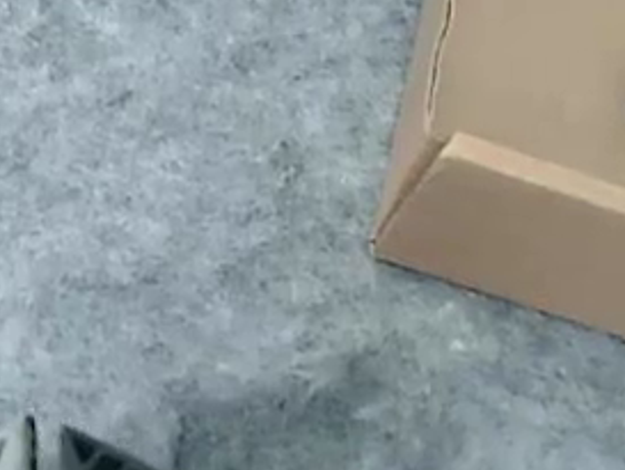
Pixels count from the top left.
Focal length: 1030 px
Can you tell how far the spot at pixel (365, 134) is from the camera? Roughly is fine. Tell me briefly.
The estimated depth of the spot at pixel (365, 134) from the camera is 0.22 metres.

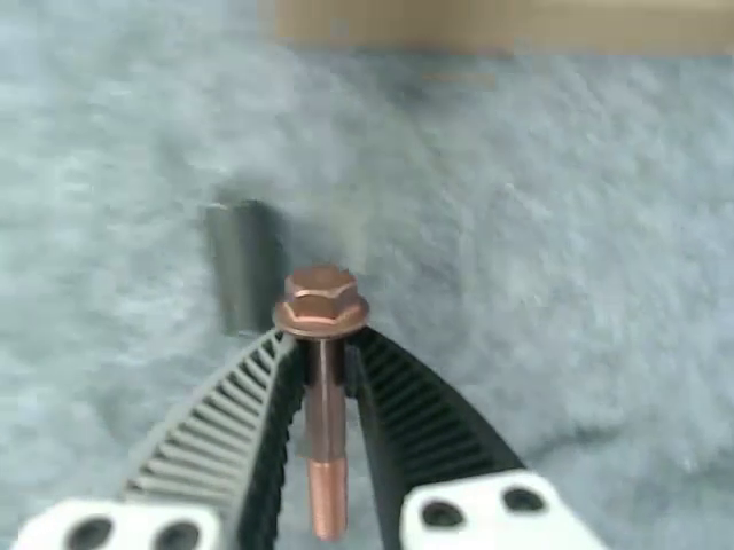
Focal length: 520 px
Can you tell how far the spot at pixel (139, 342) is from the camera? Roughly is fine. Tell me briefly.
The estimated depth of the spot at pixel (139, 342) from the camera is 0.14 metres.

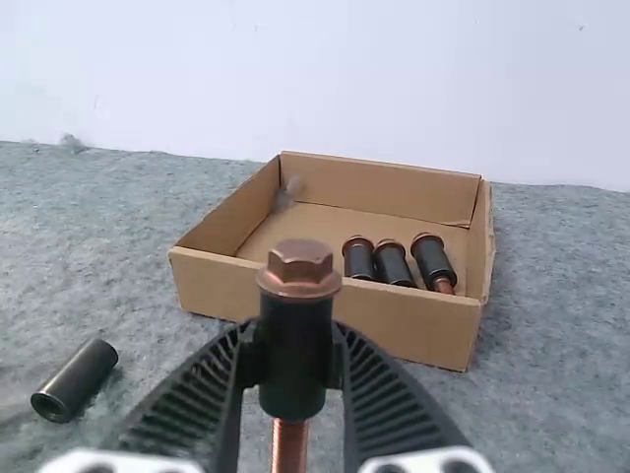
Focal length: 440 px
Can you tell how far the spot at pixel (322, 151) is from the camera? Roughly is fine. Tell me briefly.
The estimated depth of the spot at pixel (322, 151) from the camera is 0.43 metres.

